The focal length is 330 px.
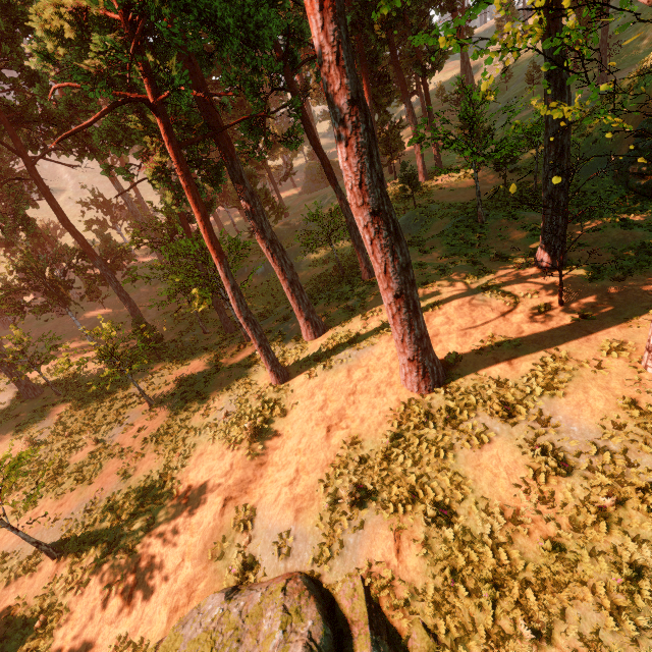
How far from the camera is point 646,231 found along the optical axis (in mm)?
14672

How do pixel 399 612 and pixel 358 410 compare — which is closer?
pixel 399 612

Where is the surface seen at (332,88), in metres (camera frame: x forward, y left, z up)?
(7.33, -0.15, 5.35)

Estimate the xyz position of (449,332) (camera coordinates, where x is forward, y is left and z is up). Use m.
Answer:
(13.37, -5.08, -0.27)

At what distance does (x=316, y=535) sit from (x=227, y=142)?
47.2 ft

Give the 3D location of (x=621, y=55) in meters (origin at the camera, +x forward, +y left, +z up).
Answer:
(33.91, -30.78, 28.13)

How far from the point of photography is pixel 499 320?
13180mm

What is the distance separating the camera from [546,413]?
9227 millimetres

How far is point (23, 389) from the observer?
23438mm

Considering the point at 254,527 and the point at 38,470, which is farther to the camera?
the point at 38,470

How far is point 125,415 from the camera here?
61.4 feet

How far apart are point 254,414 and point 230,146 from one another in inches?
441

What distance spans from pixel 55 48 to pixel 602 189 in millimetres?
27807

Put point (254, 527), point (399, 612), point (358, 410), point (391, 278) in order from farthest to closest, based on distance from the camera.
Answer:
point (358, 410)
point (254, 527)
point (391, 278)
point (399, 612)

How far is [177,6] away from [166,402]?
1677cm

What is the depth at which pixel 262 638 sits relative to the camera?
6.78 metres

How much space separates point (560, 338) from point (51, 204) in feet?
98.0

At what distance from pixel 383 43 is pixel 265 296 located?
22841 millimetres

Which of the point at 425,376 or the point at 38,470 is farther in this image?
the point at 38,470

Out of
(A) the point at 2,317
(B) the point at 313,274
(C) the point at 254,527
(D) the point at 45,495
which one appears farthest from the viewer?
(A) the point at 2,317

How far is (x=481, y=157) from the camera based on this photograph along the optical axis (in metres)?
16.2

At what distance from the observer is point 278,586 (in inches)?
311

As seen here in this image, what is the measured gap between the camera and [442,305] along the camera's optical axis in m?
15.0
